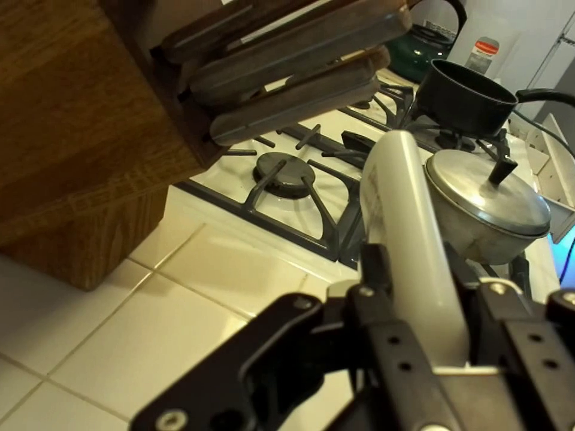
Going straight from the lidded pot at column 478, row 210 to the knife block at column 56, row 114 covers 0.395 m.
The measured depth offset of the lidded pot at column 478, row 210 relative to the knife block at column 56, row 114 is 0.206 m.
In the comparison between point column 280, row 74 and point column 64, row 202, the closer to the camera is point column 280, row 74.
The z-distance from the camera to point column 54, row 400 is 0.280 m.
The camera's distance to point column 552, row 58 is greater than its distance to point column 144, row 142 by 1.253 m.
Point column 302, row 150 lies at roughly 0.648 m from the camera.
